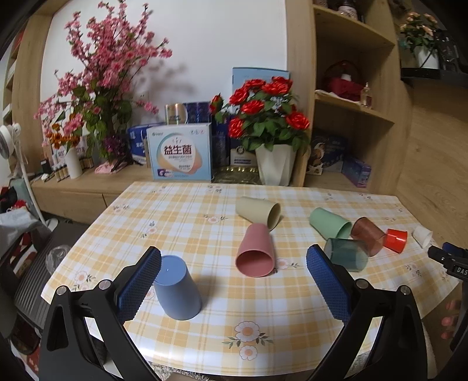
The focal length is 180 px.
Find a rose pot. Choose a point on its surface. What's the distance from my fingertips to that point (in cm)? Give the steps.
Where the fingertips would meet: pixel (232, 241), depth: about 13.1 cm
Rose pot: pixel (275, 166), depth: about 63.8 cm
Forward = object depth - fingertip depth = 63.8 - 13.1 = 50.7 cm
Right of the fingertips: about 15.5 cm
Down from the fingertips: about -13.9 cm
Distance = sqrt(forward^2 + right^2 + down^2) = sqrt(50.7^2 + 15.5^2 + (-13.9)^2) = 54.8 cm
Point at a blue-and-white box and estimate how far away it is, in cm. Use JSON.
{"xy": [179, 150], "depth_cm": 70.1}
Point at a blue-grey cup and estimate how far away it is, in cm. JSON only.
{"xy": [177, 294], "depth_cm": 20.3}
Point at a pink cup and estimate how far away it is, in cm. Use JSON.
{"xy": [256, 245], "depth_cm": 30.7}
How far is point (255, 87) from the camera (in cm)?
51.0
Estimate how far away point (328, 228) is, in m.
0.381
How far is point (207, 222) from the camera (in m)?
0.470
